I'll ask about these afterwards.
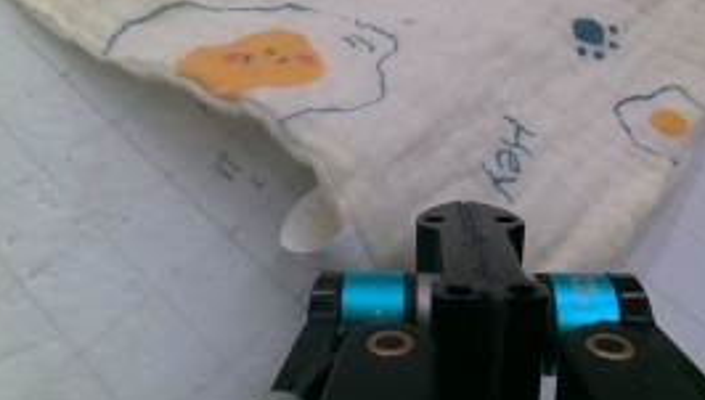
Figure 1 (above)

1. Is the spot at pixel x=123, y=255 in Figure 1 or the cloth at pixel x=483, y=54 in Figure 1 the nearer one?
The spot at pixel x=123, y=255 in Figure 1, it seems.
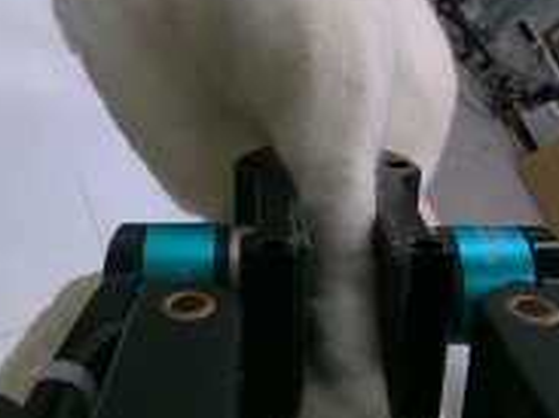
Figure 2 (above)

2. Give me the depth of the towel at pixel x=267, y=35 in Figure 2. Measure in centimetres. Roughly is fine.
About 10 centimetres from the camera.
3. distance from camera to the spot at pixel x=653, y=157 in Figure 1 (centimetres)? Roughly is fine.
It's 15 centimetres away.
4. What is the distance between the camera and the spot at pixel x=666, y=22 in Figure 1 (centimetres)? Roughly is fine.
Roughly 18 centimetres from the viewpoint.
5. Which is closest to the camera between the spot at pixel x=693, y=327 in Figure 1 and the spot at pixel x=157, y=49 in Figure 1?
The spot at pixel x=693, y=327 in Figure 1, by the look of it.
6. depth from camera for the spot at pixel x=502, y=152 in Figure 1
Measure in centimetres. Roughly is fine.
15 centimetres, roughly.
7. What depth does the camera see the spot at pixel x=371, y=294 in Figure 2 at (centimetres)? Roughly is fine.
Around 9 centimetres.
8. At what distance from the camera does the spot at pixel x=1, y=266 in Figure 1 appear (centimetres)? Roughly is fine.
I'd estimate 14 centimetres.
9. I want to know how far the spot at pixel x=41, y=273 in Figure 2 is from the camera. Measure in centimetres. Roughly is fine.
Around 30 centimetres.
